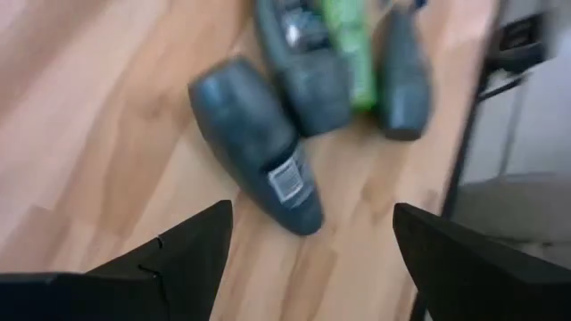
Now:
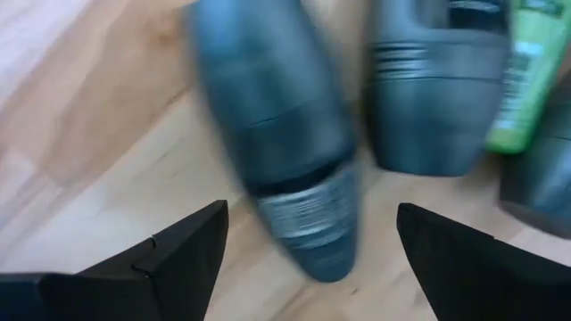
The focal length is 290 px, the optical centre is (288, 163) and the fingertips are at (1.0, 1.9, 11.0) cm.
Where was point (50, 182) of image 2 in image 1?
[108, 234]
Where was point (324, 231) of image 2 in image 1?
[300, 191]
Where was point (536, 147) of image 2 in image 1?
[382, 97]
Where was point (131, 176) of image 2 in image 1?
[162, 209]
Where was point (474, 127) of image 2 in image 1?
[339, 97]
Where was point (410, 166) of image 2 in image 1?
[321, 129]
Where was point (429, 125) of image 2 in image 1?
[319, 104]
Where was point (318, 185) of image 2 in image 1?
[289, 159]
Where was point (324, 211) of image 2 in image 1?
[296, 176]
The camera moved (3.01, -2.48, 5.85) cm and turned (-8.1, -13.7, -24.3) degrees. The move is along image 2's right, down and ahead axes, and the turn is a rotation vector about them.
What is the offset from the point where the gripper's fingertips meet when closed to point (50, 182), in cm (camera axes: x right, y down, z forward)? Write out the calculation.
Match in image 1: (108, 234)
Lens distortion: small
Without the rotation = (108, 234) rotated by (8.1, 13.7, 24.3) degrees = (189, 130)
Parallax in x = 189 - 50 = 139 px
Pixels from centre = 189 - 288 = -99 px
Depth = (focal length * move right - pixels from centre * move ahead) / parallax = (290 * 3.01 - (-99) * 5.85) / 139 = (872.9 - (-579.15)) / 139 = 1452.05 / 139 = 10.4 cm
Right of the camera ≈ -8.7 cm
Down from the camera ≈ 0.7 cm
Offset = (right, down, depth) - fingertips = (-8.7, 0.7, 10.4) - (1.0, 1.9, 11.0) = (-9.7, -1.2, -0.6) cm
Is that point where the fingertips would close? no
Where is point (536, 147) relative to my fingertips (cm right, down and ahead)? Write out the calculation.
Match in image 1: (382, 97)
Lens distortion: small
Without the rotation = (382, 97) rotated by (8.1, 13.7, 24.3) degrees = (503, 111)
Parallax in y = 111 - 147 = -36 px
Pixels from centre = 111 - 163 = -52 px
Depth = (focal length * move down - pixels from centre * move ahead) / parallax = (290 * (-2.48) - (-52) * 5.85) / (-36) = (-719.2 - (-304.2)) / (-36) = -415 / (-36) = 11.5 cm
Right of the camera ≈ 10.0 cm
Down from the camera ≈ -0.6 cm
Offset = (right, down, depth) - fingertips = (10.0, -0.6, 11.5) - (1.0, 1.9, 11.0) = (9.0, -2.5, 0.5) cm
Is that point where the fingertips would close? no
